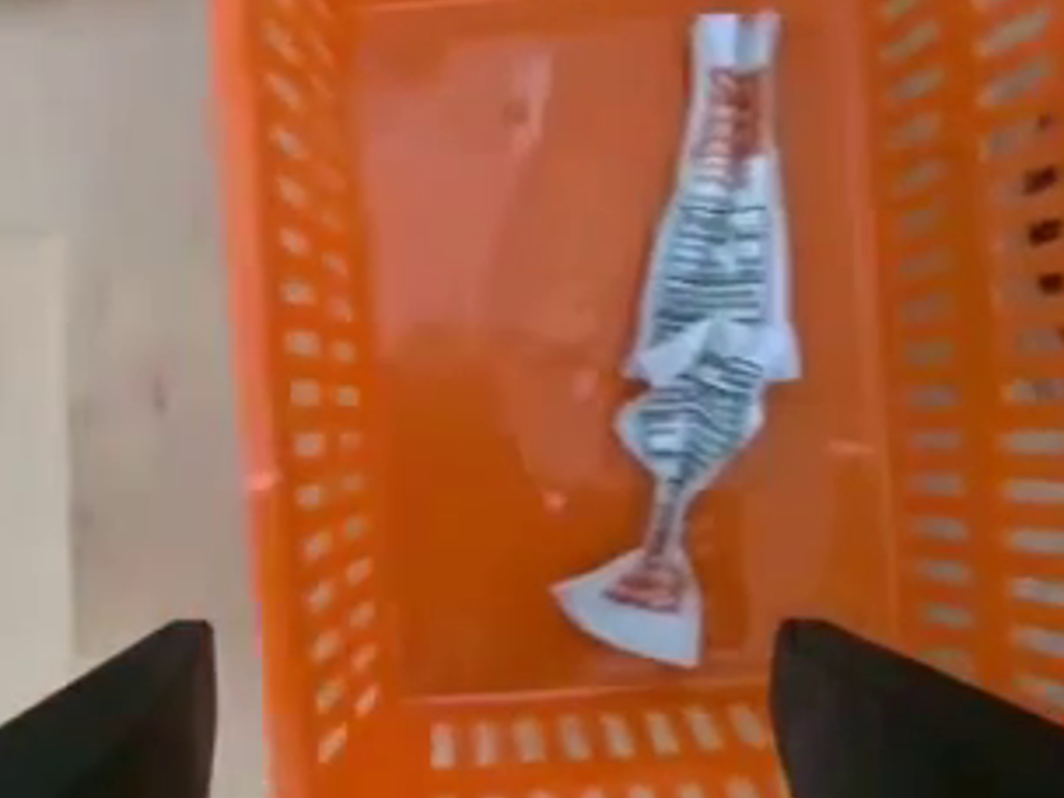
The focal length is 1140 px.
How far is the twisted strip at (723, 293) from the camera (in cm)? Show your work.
Physical size ≈ 9.5 cm
Edge pixels: (639, 652), (772, 86)
Size in pixels = √((772 - 639)² + (652 - 86)²) = 581 px
Depth = focal length × physical size / size in pixels = 1140 × 9.5 / 581 = 18.6 cm
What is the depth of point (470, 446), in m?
0.19
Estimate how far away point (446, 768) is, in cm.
17.5
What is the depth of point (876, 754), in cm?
8.7
